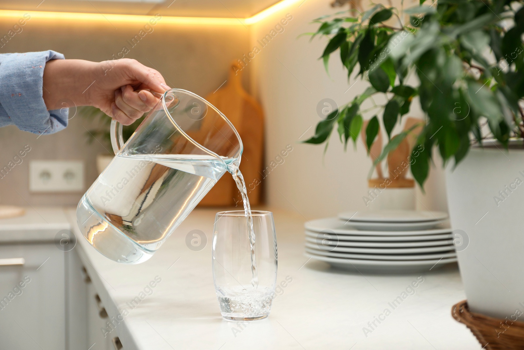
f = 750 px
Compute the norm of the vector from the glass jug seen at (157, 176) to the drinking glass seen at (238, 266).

15.1 cm

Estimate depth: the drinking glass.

93.3 cm

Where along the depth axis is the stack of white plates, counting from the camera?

117.8 cm

